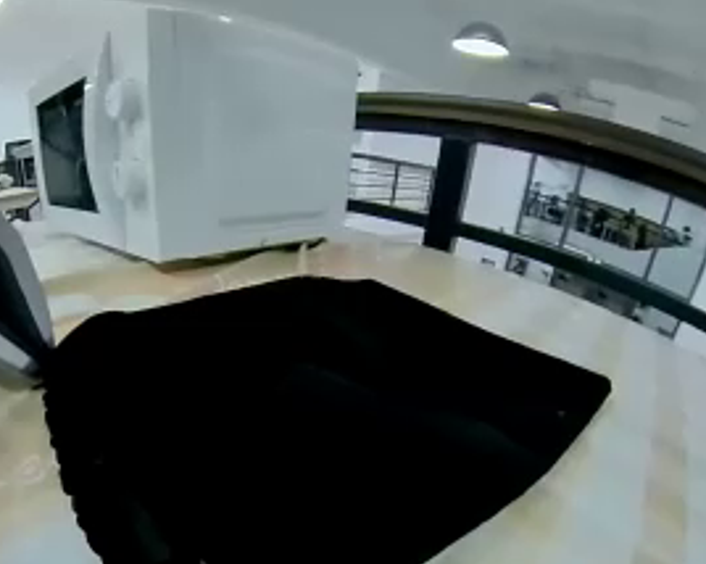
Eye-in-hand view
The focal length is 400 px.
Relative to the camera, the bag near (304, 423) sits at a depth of 172 mm.
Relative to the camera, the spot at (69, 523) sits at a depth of 101 mm.
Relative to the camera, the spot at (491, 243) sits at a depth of 786 mm.
